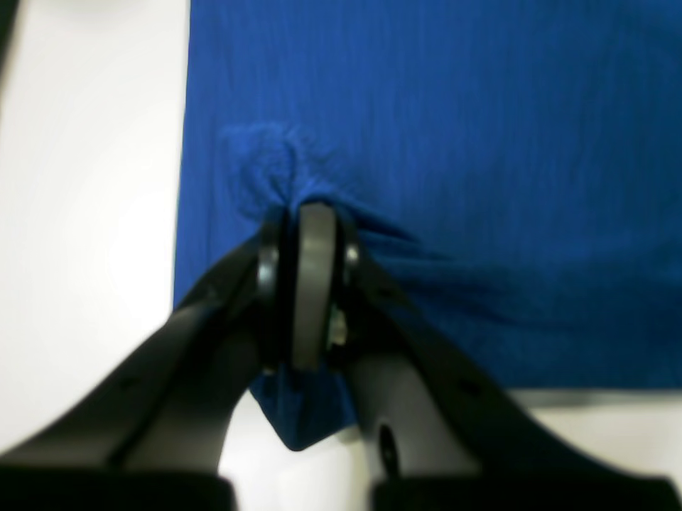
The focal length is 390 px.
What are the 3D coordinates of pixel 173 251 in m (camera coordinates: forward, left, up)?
(0.199, 0.089, 0.002)

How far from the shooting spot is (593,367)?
0.178m

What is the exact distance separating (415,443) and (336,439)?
0.124m

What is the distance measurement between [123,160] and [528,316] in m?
0.227

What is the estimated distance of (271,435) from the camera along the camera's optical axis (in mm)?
178

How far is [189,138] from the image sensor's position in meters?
0.210

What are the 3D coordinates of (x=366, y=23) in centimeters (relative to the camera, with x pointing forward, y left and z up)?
(22.9, -1.5, 13.6)

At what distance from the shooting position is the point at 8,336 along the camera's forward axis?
18.3 cm

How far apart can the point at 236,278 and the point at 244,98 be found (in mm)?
156

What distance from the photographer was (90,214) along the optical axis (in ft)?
0.667

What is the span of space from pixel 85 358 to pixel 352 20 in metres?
0.237

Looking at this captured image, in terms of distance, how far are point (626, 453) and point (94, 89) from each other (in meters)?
0.341

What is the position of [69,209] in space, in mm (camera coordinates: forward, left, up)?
(204, 152, 26)

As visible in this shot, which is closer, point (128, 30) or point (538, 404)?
point (538, 404)

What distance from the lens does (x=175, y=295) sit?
0.627ft

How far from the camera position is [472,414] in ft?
0.189

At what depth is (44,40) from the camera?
23.5 cm

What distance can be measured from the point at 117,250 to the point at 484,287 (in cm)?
18.6

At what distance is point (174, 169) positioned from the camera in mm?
212

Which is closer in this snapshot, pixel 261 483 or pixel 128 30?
pixel 261 483
